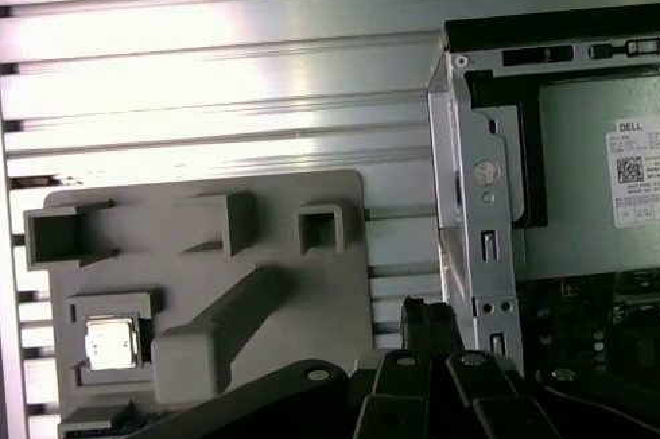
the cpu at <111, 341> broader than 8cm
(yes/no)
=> No
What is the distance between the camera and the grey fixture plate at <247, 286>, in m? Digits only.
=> 0.310
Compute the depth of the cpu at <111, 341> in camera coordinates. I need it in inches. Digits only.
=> 13.8
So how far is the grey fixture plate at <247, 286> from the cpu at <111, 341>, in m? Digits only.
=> 0.119
